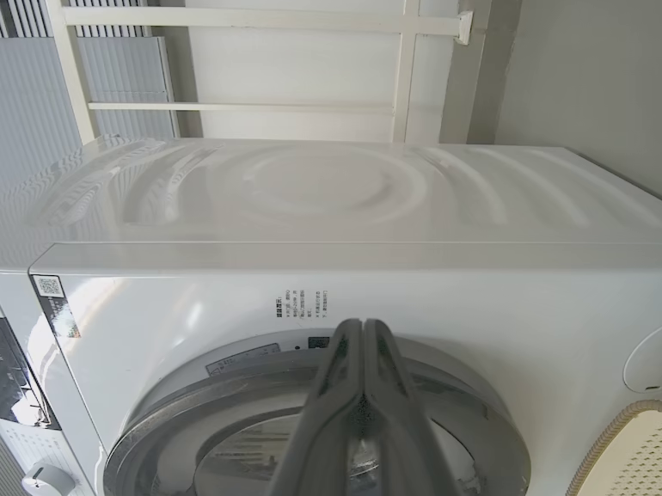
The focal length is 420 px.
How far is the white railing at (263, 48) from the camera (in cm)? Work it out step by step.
Real size ≈ 77.5 cm
Edges: (57, 48), (414, 48)
Apparent size = 414 - 57 = 357 px
Distance from the camera = focal length × real size / apparent size = 420 × 77.5 / 357 = 91.2 cm
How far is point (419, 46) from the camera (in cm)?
104.8
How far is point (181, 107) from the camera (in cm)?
101.1
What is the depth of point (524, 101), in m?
0.89
